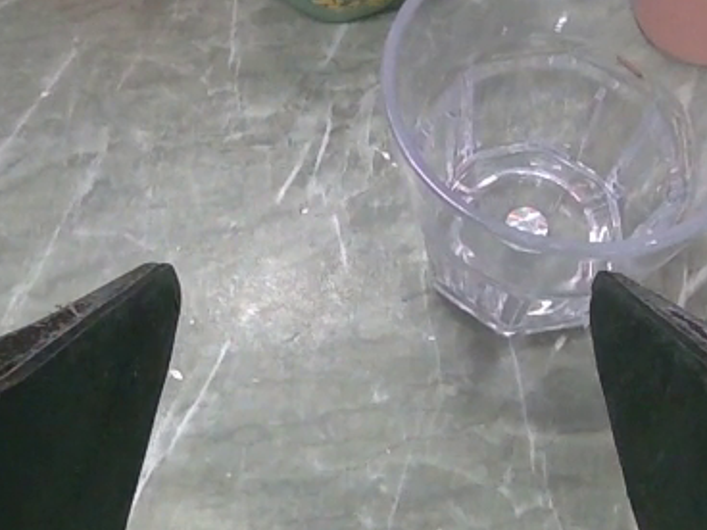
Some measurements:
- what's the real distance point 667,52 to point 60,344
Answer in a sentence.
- A string stretched from point 667,52 to point 60,344 would measure 158 millimeters.
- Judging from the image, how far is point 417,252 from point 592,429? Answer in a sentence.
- Taking depth into account, point 417,252 and point 592,429 are 74 millimeters apart.
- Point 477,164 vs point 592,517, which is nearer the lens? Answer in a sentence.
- Comparing point 477,164 and point 592,517, the smaller distance from the camera belongs to point 592,517.
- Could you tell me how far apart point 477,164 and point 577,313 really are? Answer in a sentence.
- The distance of point 477,164 from point 577,313 is about 59 millimeters.
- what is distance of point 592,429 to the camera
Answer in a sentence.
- The depth at point 592,429 is 216 millimeters.
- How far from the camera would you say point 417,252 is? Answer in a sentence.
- Along the camera's viewing axis, point 417,252 is 241 millimeters out.
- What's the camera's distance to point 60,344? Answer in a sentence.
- Along the camera's viewing axis, point 60,344 is 104 millimeters out.
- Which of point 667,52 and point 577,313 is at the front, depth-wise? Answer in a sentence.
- Comparing point 667,52 and point 577,313, the smaller distance from the camera belongs to point 667,52.
